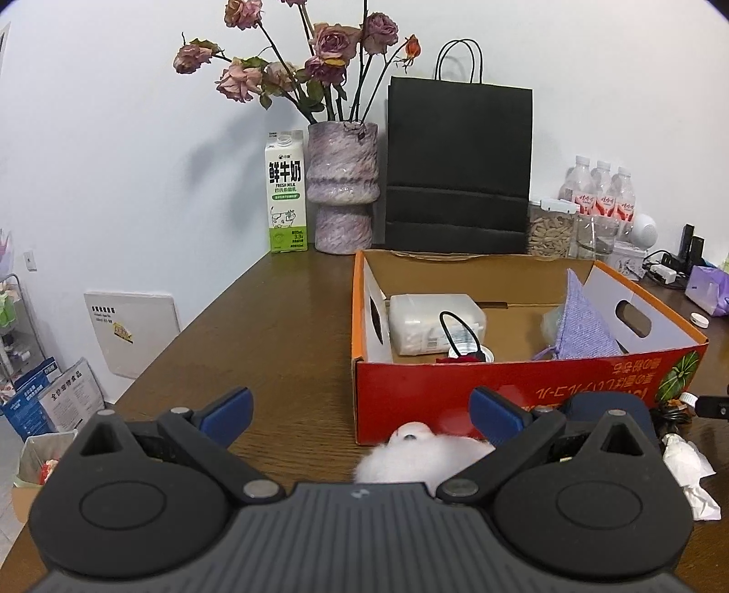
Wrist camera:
Determine the physical width of the milk carton. [cm] Roughly is fine. Reply in plain English.
Answer: Looks like 7 cm.
dist the milk carton near (286, 196) to the black paper bag near (458, 164)? [cm] Roughly is fine. Reply in plain English.
Answer: Best guess: 32 cm.
In terms of depth, which comes first from the camera: the red cardboard box or the milk carton? Reply in plain English.
Answer: The red cardboard box is the nearer one.
